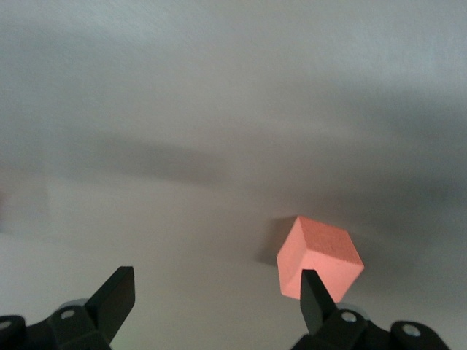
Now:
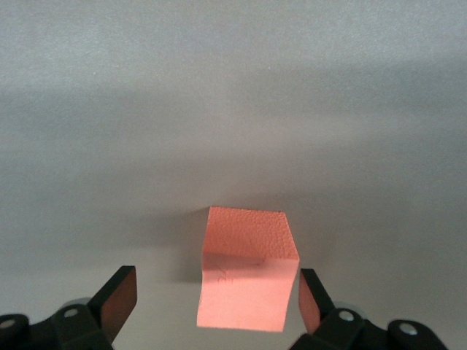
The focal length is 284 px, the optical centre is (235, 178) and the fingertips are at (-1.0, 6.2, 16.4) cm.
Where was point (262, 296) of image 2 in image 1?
[334, 284]
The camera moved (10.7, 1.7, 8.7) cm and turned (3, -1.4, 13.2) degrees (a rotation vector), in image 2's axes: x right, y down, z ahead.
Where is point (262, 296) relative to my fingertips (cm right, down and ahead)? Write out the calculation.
Same point in image 1: (334, 284)
Lens distortion: small
Corrected for the turn = (334, 284) rotated by (-3, 1.4, -13.2) degrees = (368, 275)
Shift in x = 368 - 262 = 106 px
Pixels from centre = 368 - 235 = 133 px
Depth = (focal length * move right - pixels from centre * move ahead) / shift = (284 * 10.7 - 133 * 8.7) / 106 = (3038.8 - 1157.1) / 106 = 1881.7 / 106 = 17.8 cm
Right of the camera = (x - centre x) * depth / focal length = (262 - 235) * 17.8 / 284 = 1.7 cm
Down from the camera = (y - centre y) * depth / focal length = (296 - 178) * 17.8 / 284 = 7.4 cm
From the fingertips = (right, down, depth) - fingertips = (1.7, 7.4, 17.8) - (-1.0, 6.2, 16.4) = (2.7, 1.2, 1.4) cm
Is that point where the fingertips would close? maybe
